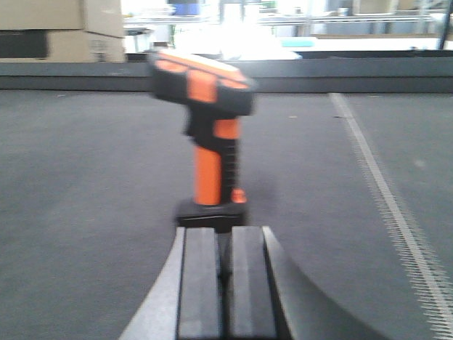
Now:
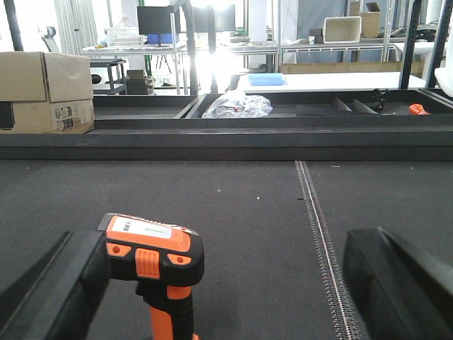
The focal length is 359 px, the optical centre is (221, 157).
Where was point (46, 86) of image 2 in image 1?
[82, 12]
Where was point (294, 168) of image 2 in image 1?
[329, 97]
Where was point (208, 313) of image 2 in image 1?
[247, 189]
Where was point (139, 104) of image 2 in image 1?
hidden
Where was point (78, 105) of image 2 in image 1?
[110, 42]
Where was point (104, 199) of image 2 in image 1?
[138, 116]
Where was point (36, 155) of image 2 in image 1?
[70, 85]
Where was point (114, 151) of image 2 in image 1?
[146, 82]
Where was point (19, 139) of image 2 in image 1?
[55, 67]
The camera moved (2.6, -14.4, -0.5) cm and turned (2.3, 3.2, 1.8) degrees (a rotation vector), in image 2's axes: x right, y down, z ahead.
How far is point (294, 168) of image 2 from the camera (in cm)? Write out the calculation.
In image 1: (329, 97)
Lens distortion: small
Corrected for the turn = (329, 97) rotated by (-2.3, -3.2, -1.8) degrees = (305, 110)
Disparity in y = 110 - 168 = -58 px
Pixels from centre = 110 - 157 = -47 px
Depth = (focal length × move down - pixels from centre × move ahead) / disparity = (359 × (-14.4) - (-47) × (-0.5)) / (-58) = (-5169.6 - 23.5) / (-58) = -5193.1 / (-58) = 89.5 cm
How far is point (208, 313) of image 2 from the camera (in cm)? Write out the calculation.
In image 1: (247, 189)
Lens distortion: small
Corrected for the turn = (247, 189) rotated by (-2.3, -3.2, -1.8) degrees = (228, 203)
Disparity in y = 203 - 313 = -110 px
Pixels from centre = 203 - 157 = 46 px
Depth = (focal length × move down - pixels from centre × move ahead) / disparity = (359 × (-14.4) - 46 × (-0.5)) / (-110) = (-5169.6 - (-23)) / (-110) = -5146.6 / (-110) = 46.8 cm
